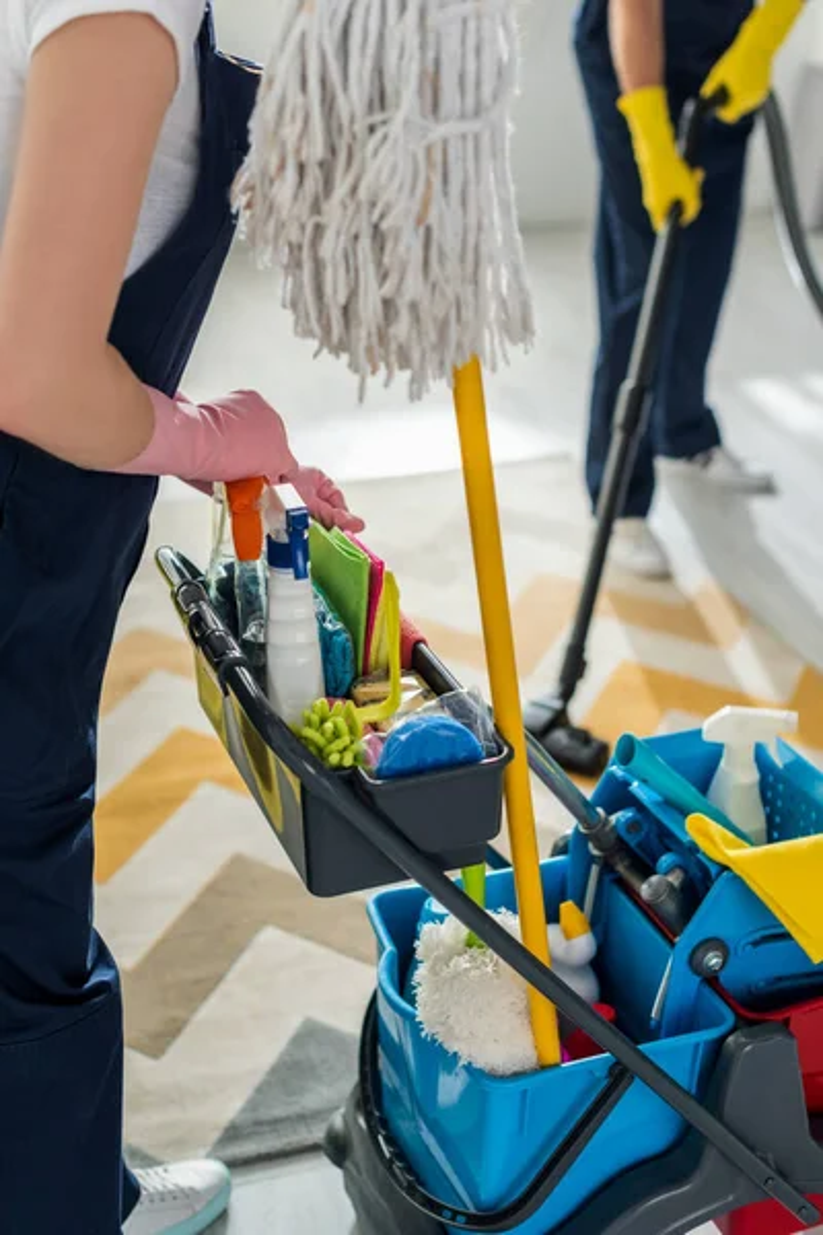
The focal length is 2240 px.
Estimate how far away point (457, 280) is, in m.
1.880
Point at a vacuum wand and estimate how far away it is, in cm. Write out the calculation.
Position in the image: (618, 480)
Edge pixels: (562, 764), (698, 103)
Size in pixels = sqrt((698 - 562)^2 + (764 - 103)^2) = 675 px
Actual size ≈ 101.6 cm
Distance = focal length * actual size / size in pixels = 2240 * 101.6 / 675 = 337.2 cm
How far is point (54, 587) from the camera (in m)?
2.040
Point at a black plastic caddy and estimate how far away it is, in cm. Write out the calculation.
Position in the image: (305, 812)
Edge pixels: (157, 560), (457, 869)
Size in pixels = sqrt((457 - 157)^2 + (869 - 560)^2) = 431 px
Actual size ≈ 39.2 cm
Distance = focal length * actual size / size in pixels = 2240 * 39.2 / 431 = 203.7 cm
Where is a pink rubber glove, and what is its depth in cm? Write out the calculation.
Position in the image: (233, 451)
Edge pixels: (155, 420), (363, 523)
Size in pixels = sqrt((363 - 155)^2 + (523 - 420)^2) = 232 px
Actual size ≈ 21.0 cm
Distance = focal length * actual size / size in pixels = 2240 * 21.0 / 232 = 202.8 cm
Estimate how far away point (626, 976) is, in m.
2.445
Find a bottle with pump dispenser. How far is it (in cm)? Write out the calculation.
Position in the image: (291, 610)
Edge pixels: (284, 484), (295, 723)
Size in pixels = sqrt((295 - 284)^2 + (723 - 484)^2) = 239 px
Actual size ≈ 21.8 cm
Distance = focal length * actual size / size in pixels = 2240 * 21.8 / 239 = 204.3 cm
